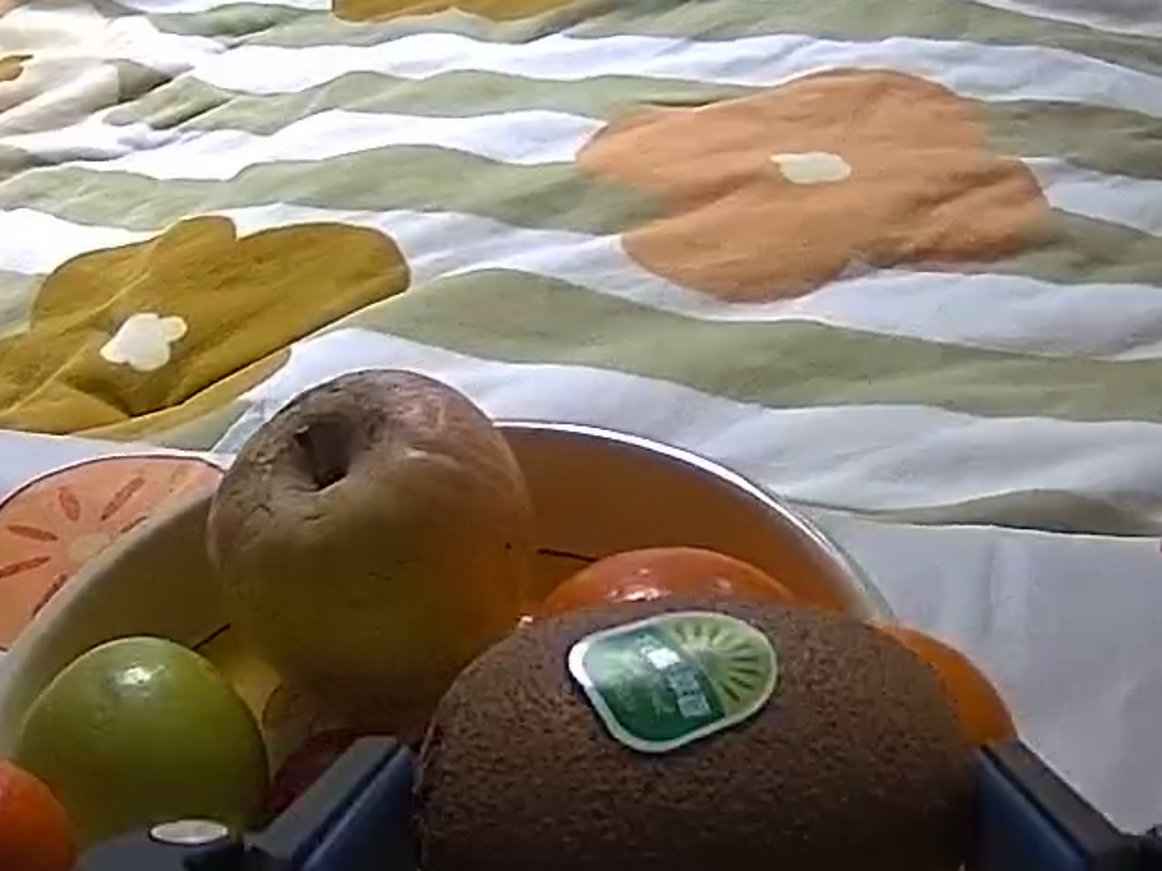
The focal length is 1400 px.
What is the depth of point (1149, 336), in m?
0.713
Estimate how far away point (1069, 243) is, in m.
0.789
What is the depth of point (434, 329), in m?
0.745
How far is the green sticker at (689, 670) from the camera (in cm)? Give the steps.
Real size ~ 1.8 cm
Edge pixels: (591, 708), (768, 640)
Size in pixels = sqrt((768 - 591)**2 + (708 - 640)**2) = 190 px
Depth = focal length * real size / size in pixels = 1400 * 1.8 / 190 = 13.3 cm
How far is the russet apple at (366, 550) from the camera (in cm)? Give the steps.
Real size ~ 6.8 cm
Edge pixels: (264, 657), (489, 423)
Size in pixels = sqrt((489 - 264)**2 + (657 - 423)**2) = 325 px
Depth = focal length * real size / size in pixels = 1400 * 6.8 / 325 = 29.3 cm
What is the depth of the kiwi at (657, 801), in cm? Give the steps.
Real size ~ 5.3 cm
Edge pixels: (417, 812), (974, 787)
Size in pixels = sqrt((974 - 417)**2 + (812 - 787)**2) = 558 px
Depth = focal length * real size / size in pixels = 1400 * 5.3 / 558 = 13.3 cm
